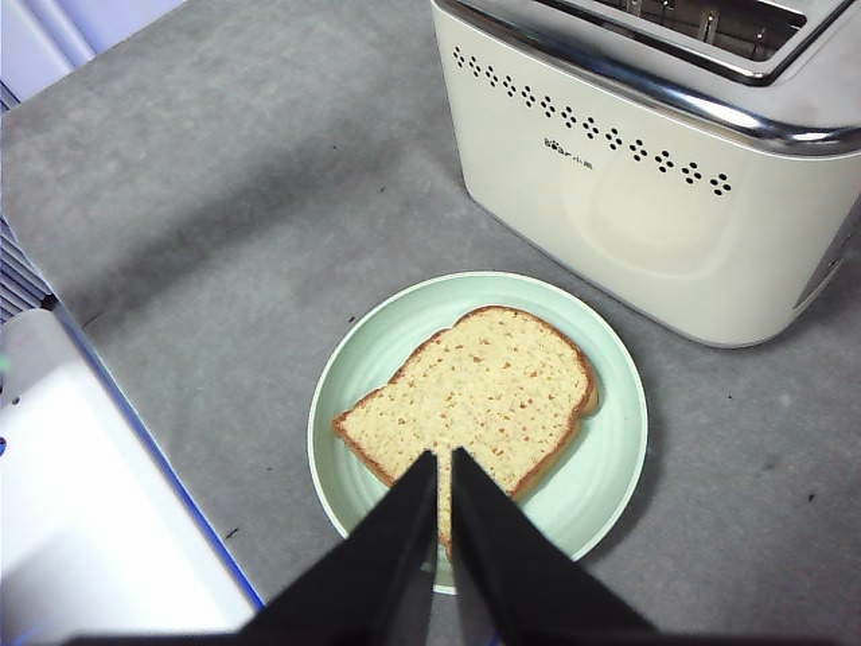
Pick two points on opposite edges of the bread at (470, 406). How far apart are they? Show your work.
Real span ≈ 11.0 cm
Edges: (420, 347), (535, 481)
Apparent span = √((535 − 420)² + (481 − 347)²) = 177 px
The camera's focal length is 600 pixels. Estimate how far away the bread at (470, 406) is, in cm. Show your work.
Distance from the camera = focal length × real span ÷ apparent span = 600 × 11.0 ÷ 177 = 37.3 cm
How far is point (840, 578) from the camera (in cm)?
30.5
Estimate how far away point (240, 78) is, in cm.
60.7
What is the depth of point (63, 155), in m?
0.591
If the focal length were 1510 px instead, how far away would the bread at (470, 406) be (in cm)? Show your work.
Distance from the camera = focal length × real span ÷ apparent span = 1510 × 11.0 ÷ 177 = 93.8 cm
